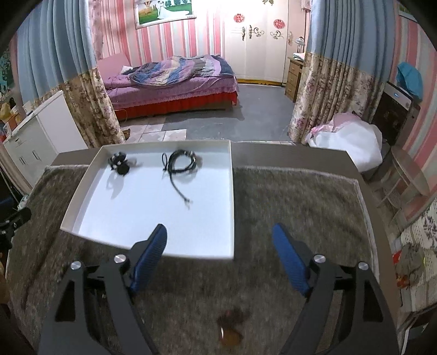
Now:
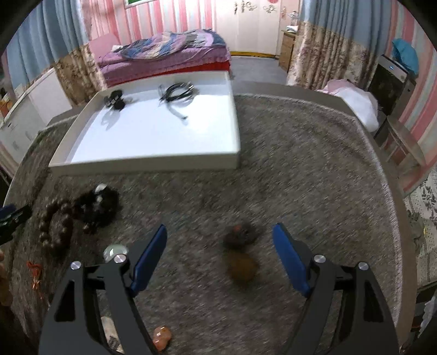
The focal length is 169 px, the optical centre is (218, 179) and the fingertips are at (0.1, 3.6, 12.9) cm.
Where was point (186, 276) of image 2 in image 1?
[188, 342]
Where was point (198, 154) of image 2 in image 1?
[198, 257]
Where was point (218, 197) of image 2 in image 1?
[215, 286]
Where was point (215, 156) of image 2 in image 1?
[213, 258]
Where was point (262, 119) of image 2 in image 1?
[262, 201]
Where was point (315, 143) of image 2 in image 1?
[311, 226]
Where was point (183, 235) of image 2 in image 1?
[186, 314]
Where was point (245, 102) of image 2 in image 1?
[247, 178]
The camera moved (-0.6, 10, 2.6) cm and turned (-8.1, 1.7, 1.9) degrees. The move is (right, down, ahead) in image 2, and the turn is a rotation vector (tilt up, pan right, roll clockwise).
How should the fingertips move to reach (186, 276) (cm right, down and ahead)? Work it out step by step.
Same point in image 1: (188, 342)
Lens distortion: too large to triangulate
Estimated depth ≈ 14.7 cm
Right of the camera ≈ -3.2 cm
Down from the camera ≈ 9.8 cm
Offset = (right, down, depth) - fingertips = (-3.2, 9.8, 14.7) - (0.1, 3.6, 12.9) = (-3.3, 6.2, 1.8) cm
Between the fingers? no
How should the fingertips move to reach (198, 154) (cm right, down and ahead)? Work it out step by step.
Same point in image 1: (198, 257)
Lens distortion: too large to triangulate
Estimated depth ≈ 18.5 cm
Right of the camera = (x - centre x) · depth / focal length = (198 - 218) · 18.5 / 169 = -2.2 cm
Down from the camera = (y - centre y) · depth / focal length = (154 - 179) · 18.5 / 169 = -2.7 cm
Offset = (right, down, depth) - fingertips = (-2.2, -2.7, 18.5) - (0.1, 3.6, 12.9) = (-2.3, -6.3, 5.6) cm
Between the fingers? no
